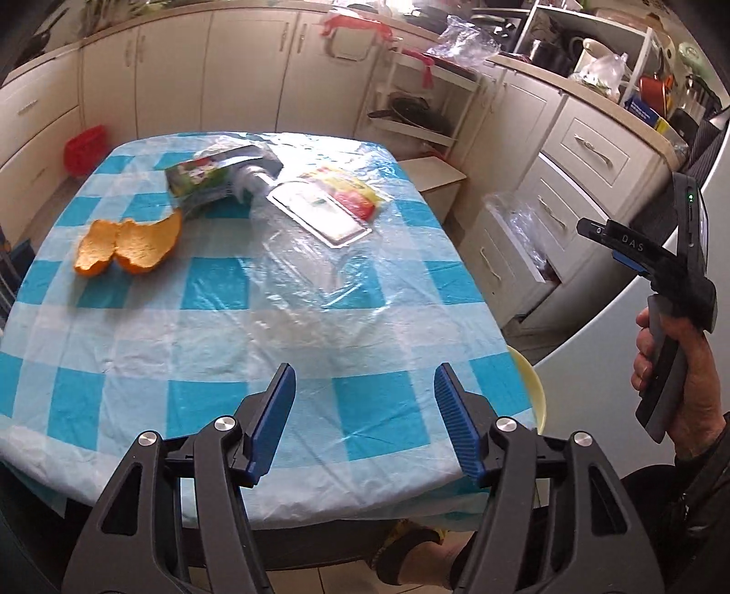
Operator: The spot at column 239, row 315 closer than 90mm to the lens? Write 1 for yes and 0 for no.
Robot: 0
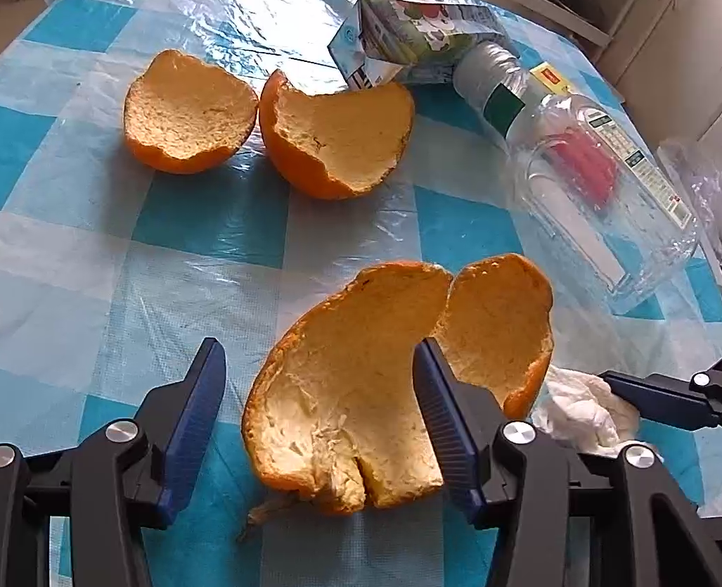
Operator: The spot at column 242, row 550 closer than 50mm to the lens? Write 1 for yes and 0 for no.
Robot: 0
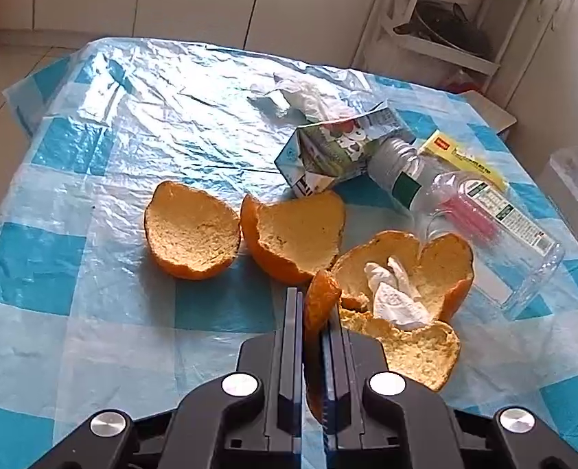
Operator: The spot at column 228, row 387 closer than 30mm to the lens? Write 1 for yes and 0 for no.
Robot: 0
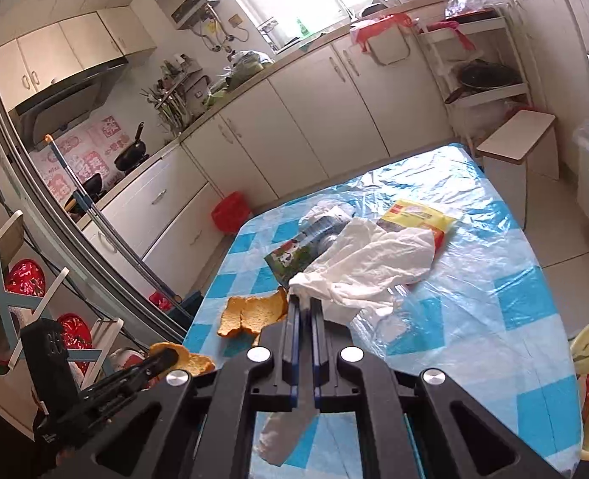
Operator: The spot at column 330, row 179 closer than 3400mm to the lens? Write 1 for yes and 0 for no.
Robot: 1
